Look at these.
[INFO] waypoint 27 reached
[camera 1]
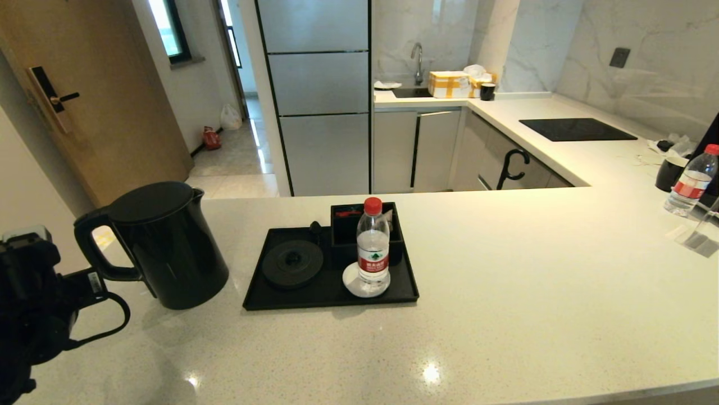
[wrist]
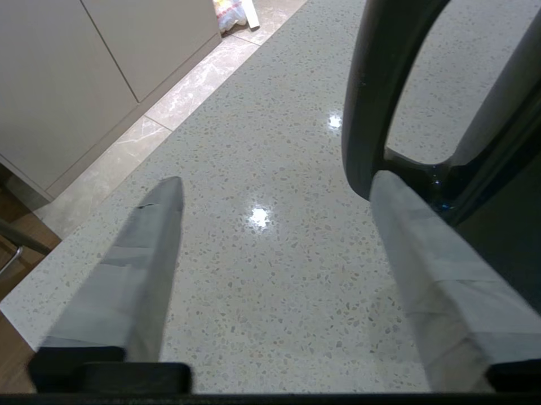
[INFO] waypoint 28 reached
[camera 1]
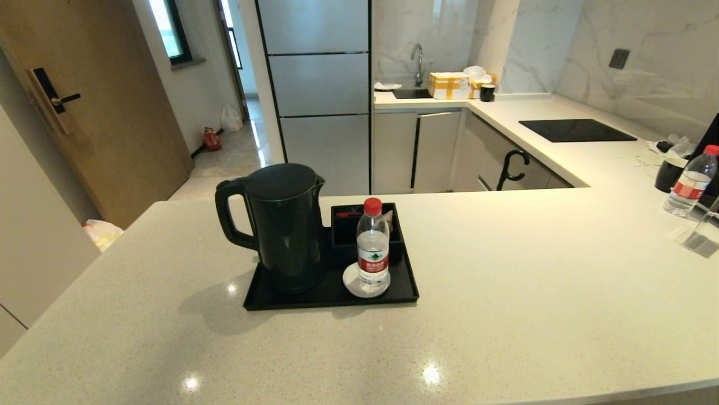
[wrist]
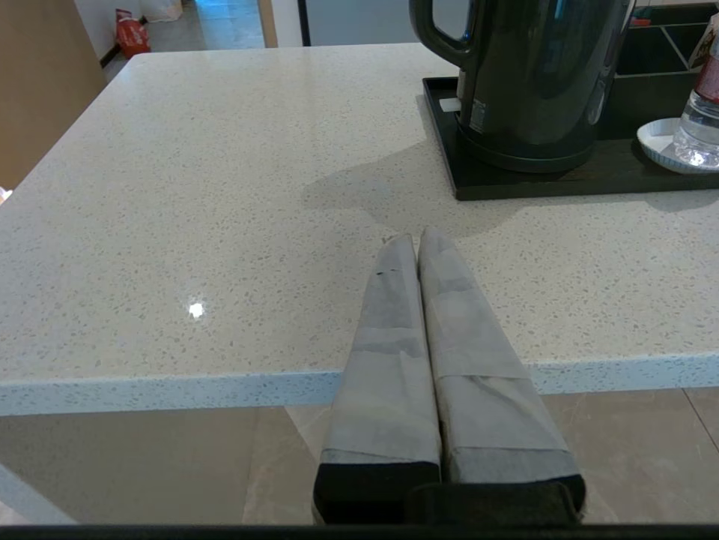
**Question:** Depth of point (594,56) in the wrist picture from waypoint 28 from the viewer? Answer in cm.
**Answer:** 39.1 cm

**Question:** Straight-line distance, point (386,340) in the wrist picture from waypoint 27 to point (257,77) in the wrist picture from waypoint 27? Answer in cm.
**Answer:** 27.3 cm

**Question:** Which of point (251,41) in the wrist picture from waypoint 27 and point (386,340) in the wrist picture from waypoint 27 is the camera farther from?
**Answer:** Point (251,41) in the wrist picture from waypoint 27

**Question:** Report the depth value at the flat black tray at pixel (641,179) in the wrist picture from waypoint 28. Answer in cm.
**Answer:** 43.4 cm

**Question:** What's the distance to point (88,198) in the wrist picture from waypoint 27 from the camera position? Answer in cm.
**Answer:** 141.8 cm

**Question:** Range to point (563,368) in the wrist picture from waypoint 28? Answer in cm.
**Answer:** 31.2 cm

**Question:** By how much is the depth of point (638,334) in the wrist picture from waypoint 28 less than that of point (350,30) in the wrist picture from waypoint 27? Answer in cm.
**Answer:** 7.1 cm

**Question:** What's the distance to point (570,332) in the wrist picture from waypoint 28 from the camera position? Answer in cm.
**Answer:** 33.1 cm

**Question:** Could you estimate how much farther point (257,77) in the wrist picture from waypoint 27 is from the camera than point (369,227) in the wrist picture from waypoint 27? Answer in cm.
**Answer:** 9.7 cm

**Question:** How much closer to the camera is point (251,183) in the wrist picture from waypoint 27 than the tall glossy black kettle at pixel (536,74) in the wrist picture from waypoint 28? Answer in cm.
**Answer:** 8.6 cm

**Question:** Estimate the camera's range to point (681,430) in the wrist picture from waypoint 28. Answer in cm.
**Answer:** 115.6 cm

